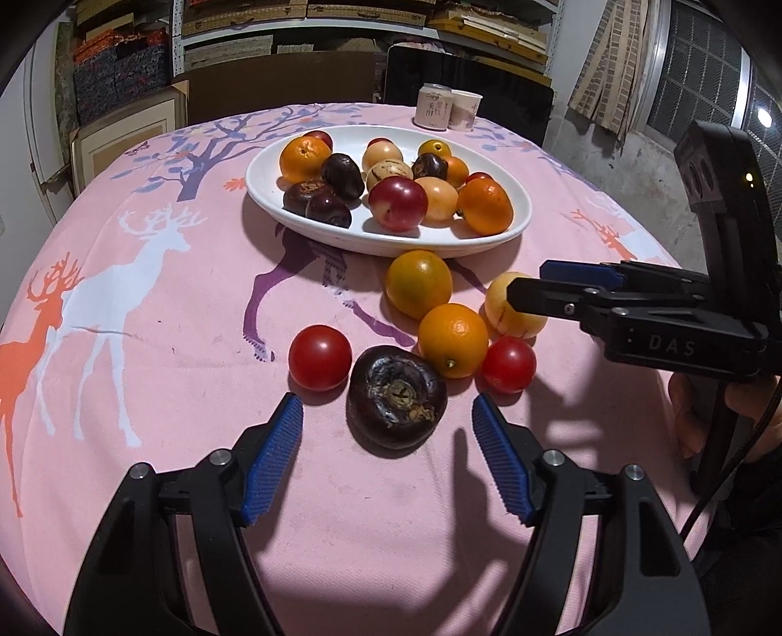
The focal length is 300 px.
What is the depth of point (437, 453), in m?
0.125
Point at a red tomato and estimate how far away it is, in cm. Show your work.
Location: (320, 357)
Endpoints: (320, 324), (320, 393)
Apparent span = 393 − 324 = 69 px
True span ≈ 3.0 cm
Depth = focal length × true span / apparent span = 300 × 3.0 / 69 = 13.0 cm
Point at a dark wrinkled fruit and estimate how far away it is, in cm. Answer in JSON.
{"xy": [396, 397], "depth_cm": 12.2}
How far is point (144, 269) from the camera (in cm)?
16.7
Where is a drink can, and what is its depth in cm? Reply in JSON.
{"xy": [433, 105], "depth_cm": 43.4}
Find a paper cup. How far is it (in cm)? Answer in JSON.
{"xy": [465, 110], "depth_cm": 46.2}
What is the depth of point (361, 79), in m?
1.007
